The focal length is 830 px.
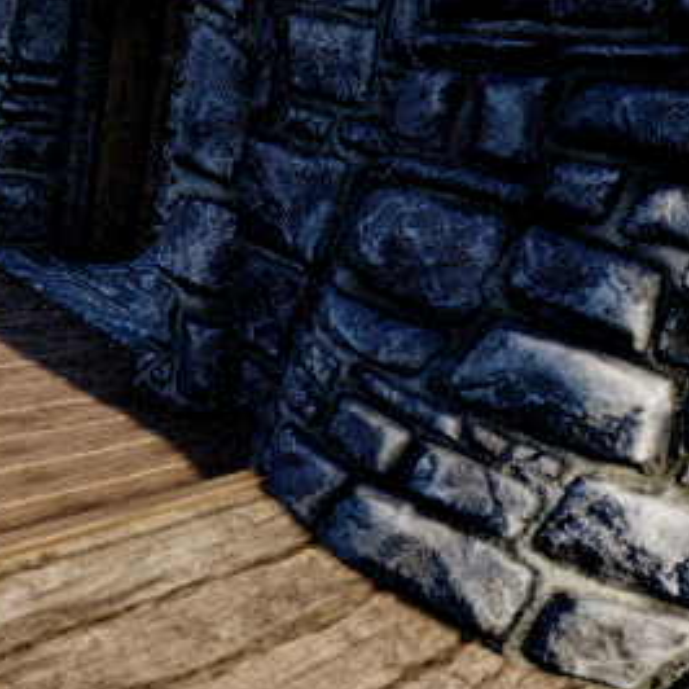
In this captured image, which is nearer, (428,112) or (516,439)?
(516,439)

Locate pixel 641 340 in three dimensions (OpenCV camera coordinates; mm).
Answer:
(1078, 12, 3350)

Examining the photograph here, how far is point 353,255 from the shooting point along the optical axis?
4.36 m

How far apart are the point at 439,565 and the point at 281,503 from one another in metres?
0.94

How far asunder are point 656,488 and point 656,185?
3.67ft

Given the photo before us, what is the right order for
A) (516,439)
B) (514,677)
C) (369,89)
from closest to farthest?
(514,677), (516,439), (369,89)

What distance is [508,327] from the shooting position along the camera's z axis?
3.67 metres

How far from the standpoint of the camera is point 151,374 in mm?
5325

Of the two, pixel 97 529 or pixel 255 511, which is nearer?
pixel 97 529

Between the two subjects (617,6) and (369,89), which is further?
(369,89)

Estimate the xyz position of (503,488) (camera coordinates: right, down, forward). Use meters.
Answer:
(0.63, 0.60, 3.47)

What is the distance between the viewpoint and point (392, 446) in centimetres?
381

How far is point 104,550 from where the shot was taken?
11.0 feet

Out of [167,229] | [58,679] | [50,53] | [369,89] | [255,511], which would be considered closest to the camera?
[58,679]

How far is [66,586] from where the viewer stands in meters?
3.05

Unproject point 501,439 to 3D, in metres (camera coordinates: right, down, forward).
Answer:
(0.63, 0.41, 3.57)

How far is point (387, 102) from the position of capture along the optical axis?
171 inches

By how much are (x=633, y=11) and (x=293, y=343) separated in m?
2.22

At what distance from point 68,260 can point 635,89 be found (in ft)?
18.3

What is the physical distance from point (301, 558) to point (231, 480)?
2.08 feet

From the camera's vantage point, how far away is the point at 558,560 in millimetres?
3381

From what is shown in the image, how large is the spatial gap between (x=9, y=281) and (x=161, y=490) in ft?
11.5

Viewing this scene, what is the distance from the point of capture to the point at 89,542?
3378 millimetres
